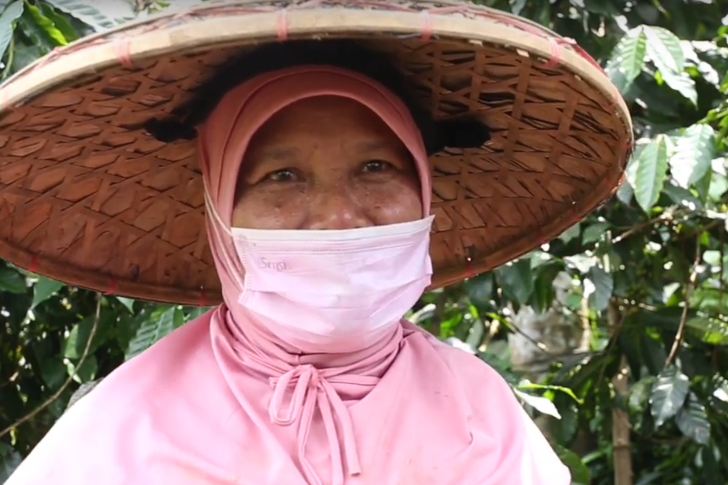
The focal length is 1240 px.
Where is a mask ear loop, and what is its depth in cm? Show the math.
Position in the image: (223, 248)
Endpoints: (203, 183), (242, 290)
Size in the image = sqrt((242 - 203)**2 + (290 - 183)**2) = 114 px
True size ~ 8.7 cm
Depth = focal length * true size / size in the image = 1240 * 8.7 / 114 = 94.6 cm
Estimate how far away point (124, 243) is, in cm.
108.2
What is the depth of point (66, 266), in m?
1.06
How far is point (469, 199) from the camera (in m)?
1.12
